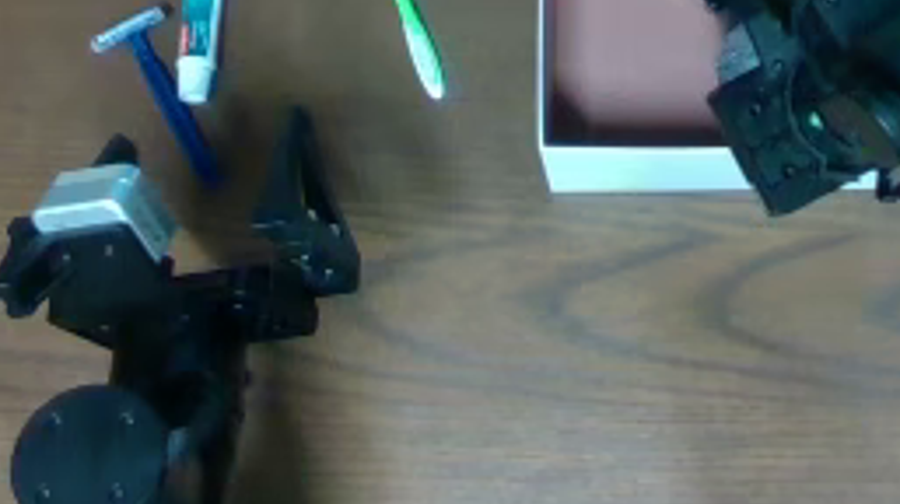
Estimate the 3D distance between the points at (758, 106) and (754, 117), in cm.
0.5
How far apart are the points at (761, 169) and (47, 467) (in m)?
0.317
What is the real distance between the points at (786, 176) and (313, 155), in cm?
22.0
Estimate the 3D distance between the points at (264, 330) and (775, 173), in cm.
24.4
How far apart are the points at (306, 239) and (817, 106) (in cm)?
23.1
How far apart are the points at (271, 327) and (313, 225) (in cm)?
6.0
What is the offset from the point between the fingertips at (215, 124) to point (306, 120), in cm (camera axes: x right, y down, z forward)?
4.7, -0.2, -1.7
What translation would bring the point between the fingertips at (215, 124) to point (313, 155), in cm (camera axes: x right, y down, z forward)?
5.1, 1.4, -1.9
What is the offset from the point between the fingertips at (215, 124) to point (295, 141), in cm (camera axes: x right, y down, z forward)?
4.6, 0.6, -3.7
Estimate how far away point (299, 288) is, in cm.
72.8
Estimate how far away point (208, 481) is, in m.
0.673
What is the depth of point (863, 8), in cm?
60.8
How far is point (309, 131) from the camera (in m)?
0.749
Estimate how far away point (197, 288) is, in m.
0.688
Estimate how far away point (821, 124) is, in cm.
67.8
